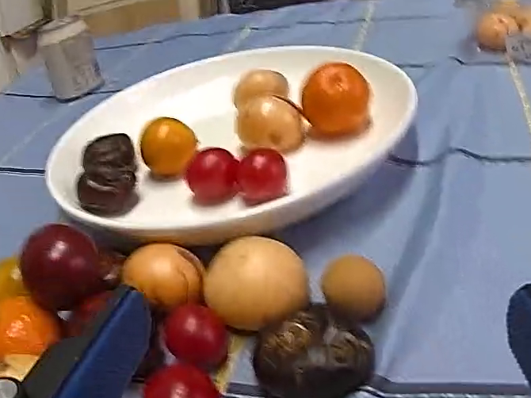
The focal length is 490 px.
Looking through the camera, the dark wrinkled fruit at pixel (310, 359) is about 16.8 cm away.
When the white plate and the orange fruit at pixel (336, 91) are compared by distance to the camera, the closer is the orange fruit.
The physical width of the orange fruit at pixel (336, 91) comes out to 4.6 cm.
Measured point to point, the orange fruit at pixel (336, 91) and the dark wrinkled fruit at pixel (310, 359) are 19.2 cm apart.
